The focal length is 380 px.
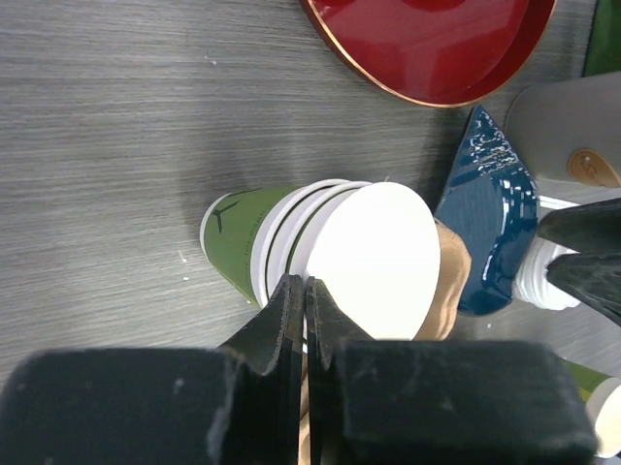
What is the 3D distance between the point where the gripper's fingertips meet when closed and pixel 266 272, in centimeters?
2.9

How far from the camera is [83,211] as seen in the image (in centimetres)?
25.5

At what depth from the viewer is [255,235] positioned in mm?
184

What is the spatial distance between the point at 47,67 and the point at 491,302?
1.425 ft

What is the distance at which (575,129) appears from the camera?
1.140 feet

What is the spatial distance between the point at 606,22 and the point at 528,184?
8.44 inches

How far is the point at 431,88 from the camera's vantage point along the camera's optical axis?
1.158 ft

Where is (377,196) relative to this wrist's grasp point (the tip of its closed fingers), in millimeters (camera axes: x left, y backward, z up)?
(-31, -13, 35)

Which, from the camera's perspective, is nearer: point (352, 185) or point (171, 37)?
point (352, 185)

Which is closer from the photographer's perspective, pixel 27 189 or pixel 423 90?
pixel 27 189

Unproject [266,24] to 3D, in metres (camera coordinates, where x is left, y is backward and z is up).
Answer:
(0.034, -0.284, 0.158)

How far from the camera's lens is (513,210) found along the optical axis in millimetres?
404

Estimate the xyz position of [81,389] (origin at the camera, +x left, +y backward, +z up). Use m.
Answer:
(0.019, -0.031, -0.013)

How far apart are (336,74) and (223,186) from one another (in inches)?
5.22

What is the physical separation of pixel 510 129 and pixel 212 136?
31.5cm

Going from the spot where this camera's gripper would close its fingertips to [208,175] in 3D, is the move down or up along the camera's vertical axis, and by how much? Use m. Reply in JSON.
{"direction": "up", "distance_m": 0.062}

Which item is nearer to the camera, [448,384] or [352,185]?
[448,384]

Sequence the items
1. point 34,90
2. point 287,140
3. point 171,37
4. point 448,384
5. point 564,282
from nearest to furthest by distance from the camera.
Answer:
point 448,384, point 564,282, point 34,90, point 171,37, point 287,140

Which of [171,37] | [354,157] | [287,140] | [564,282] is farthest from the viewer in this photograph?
[354,157]

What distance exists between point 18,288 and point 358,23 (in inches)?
12.50

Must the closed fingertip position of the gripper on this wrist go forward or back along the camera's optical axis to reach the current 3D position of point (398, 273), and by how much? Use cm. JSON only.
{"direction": "forward", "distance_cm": 3.0}

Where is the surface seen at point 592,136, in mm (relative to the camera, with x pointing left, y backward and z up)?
(-250, -335, 88)

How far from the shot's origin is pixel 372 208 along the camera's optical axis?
161 millimetres

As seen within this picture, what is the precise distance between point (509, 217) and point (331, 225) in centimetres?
32.8

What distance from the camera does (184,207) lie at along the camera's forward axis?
28.3cm

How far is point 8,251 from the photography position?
0.24 m

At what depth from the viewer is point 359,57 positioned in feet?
1.04
